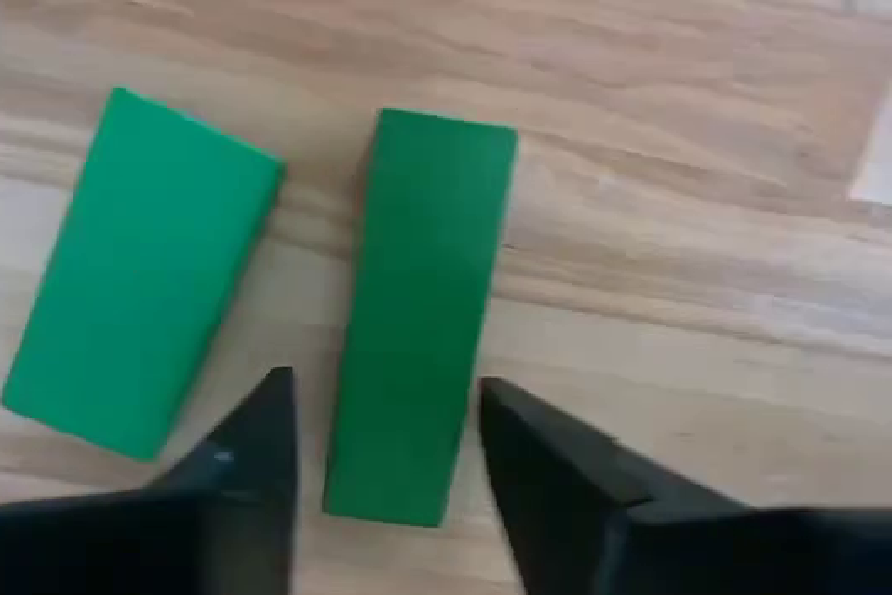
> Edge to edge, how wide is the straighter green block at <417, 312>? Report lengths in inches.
0.9 inches, roughly.
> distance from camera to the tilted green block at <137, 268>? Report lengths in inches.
That's 3.6 inches.
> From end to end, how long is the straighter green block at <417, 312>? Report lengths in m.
close to 0.071 meters
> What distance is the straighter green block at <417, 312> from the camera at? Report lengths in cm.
Estimated at 9.3 centimeters.
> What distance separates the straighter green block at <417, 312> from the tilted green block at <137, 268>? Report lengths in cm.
Straight line: 4.7 centimeters.
